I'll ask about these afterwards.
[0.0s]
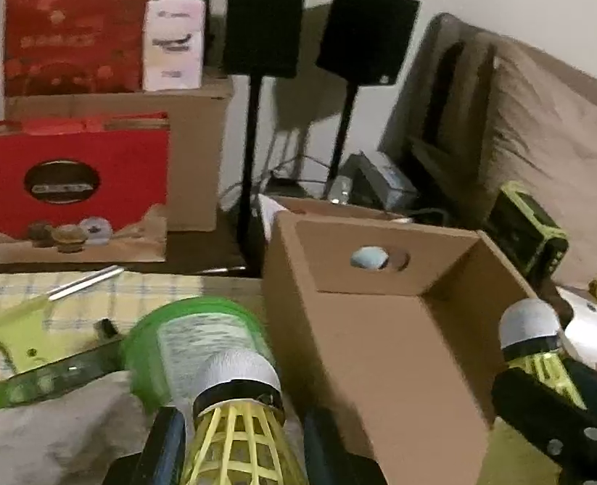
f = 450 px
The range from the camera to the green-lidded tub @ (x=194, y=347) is 24.0 centimetres.
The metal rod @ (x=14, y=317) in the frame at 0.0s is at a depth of 31.9 centimetres.
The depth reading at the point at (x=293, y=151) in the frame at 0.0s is 120.8 centimetres.
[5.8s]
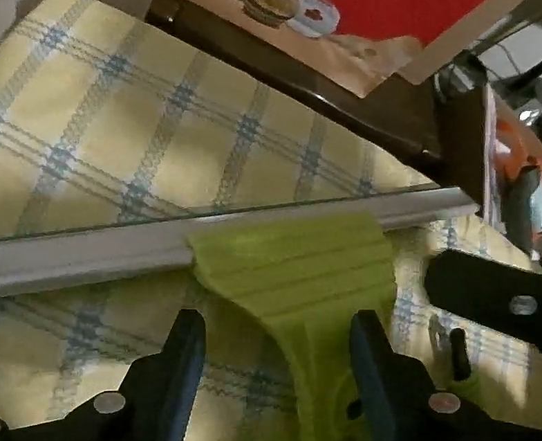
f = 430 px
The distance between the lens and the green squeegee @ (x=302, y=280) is 13.2 centimetres.
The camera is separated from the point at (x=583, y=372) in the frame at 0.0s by 14.4 centimetres.
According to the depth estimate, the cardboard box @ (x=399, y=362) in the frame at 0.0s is 39.9 centimetres from the camera.
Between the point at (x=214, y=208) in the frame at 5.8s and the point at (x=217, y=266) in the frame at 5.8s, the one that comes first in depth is the point at (x=217, y=266) in the frame at 5.8s.
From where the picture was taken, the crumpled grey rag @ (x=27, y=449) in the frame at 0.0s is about 18.8 centimetres away.
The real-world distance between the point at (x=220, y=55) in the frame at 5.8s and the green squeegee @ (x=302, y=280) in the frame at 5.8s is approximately 36.9 centimetres.
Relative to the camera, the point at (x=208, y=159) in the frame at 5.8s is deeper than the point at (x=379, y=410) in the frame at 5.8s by 7.2 centimetres.
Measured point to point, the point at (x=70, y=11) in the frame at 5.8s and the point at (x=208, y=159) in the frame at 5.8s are 8.9 centimetres apart.
